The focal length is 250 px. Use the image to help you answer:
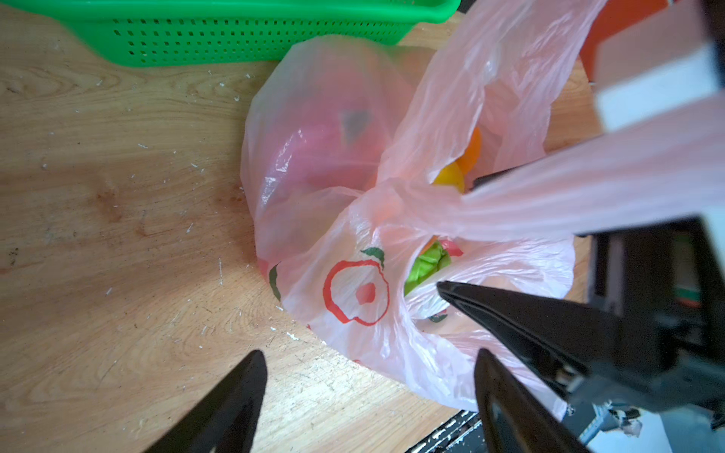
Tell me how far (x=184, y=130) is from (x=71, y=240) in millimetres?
113

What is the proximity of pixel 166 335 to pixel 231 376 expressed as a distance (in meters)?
0.18

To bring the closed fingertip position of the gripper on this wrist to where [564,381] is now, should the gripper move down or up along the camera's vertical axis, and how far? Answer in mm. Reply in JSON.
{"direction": "down", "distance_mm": 21}

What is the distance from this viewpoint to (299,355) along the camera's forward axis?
0.771 feet

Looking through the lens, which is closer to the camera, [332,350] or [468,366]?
[468,366]

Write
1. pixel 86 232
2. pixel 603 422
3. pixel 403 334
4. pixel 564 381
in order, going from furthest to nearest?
1. pixel 603 422
2. pixel 86 232
3. pixel 403 334
4. pixel 564 381

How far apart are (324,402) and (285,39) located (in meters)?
0.31

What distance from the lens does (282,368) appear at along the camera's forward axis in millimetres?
228

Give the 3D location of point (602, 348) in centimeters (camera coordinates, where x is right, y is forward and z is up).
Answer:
(8.5, 9.2, -4.4)

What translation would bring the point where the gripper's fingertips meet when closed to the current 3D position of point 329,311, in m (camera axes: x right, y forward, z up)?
(-0.023, 0.064, -0.003)

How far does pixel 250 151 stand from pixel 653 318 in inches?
9.59

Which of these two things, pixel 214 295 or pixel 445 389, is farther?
pixel 214 295

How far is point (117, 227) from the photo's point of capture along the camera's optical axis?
0.658ft

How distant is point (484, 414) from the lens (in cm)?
8.7

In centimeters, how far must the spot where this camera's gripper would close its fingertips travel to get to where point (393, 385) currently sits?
20.4

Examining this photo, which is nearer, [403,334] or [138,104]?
[403,334]

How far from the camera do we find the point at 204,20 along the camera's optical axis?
0.18 m

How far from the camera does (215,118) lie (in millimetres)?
241

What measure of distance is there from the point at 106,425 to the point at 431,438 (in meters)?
0.28

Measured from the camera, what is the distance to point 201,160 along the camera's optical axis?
0.23 metres

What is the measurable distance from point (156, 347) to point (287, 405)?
0.11m

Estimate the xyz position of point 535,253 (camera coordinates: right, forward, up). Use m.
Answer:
(0.129, 0.195, -0.026)

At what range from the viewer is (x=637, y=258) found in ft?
0.34

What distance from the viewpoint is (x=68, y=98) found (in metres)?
0.20

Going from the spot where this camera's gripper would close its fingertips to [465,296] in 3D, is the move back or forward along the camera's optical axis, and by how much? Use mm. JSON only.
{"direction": "forward", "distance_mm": 43}

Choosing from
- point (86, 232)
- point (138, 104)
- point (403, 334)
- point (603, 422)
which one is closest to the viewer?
point (403, 334)

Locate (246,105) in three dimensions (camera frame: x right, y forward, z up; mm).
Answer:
(-122, 253, 105)
